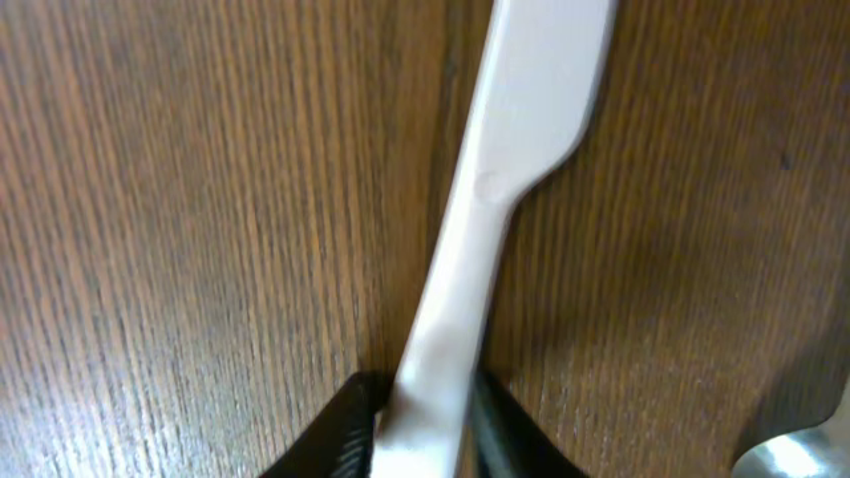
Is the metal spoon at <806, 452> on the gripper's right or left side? right
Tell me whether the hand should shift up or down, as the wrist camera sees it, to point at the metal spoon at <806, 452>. down
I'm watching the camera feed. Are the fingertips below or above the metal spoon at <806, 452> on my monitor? above
